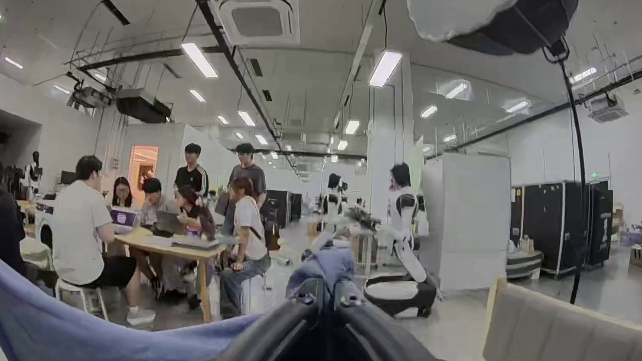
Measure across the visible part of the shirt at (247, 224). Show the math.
Physical size ≈ 55.1 cm
Edge pixels: (242, 198), (256, 260)
Size in the image = √((256 - 242)² + (260 - 198)²) = 64 px
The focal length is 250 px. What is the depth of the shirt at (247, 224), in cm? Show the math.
Distance = focal length × physical size / size in the image = 250 × 55.1 / 64 = 215.2 cm
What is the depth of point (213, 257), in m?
1.447
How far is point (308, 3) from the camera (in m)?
4.286
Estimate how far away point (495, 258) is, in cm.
256.4
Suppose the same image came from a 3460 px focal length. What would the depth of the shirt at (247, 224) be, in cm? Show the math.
Distance = focal length × physical size / size in the image = 3460 × 55.1 / 64 = 2978.8 cm
